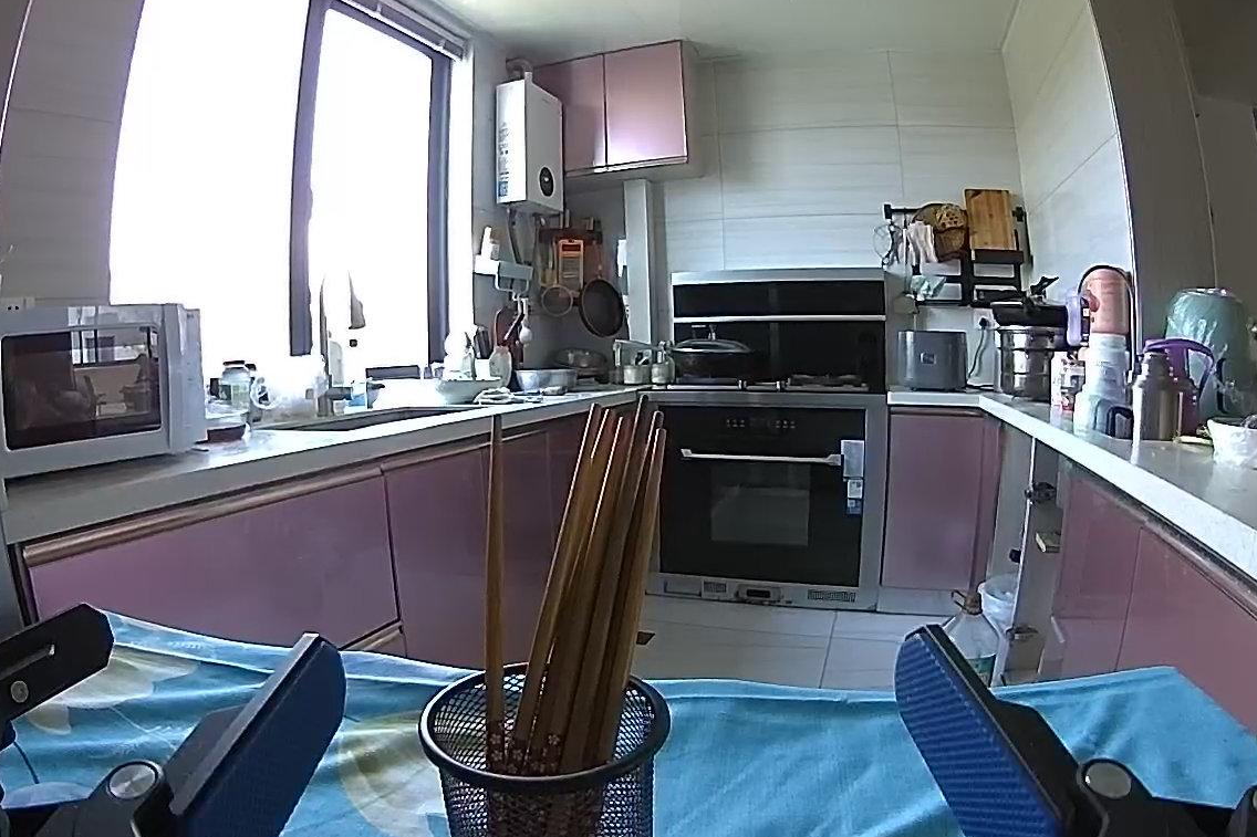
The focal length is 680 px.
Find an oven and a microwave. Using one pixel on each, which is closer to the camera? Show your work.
Oven: pixel (768, 481), depth ≈ 237.6 cm
Microwave: pixel (86, 382), depth ≈ 79.3 cm
Compare the depths: 79.3 < 237.6
Answer: microwave
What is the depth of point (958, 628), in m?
1.53
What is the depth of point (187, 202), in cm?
140.8
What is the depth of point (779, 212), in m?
2.76
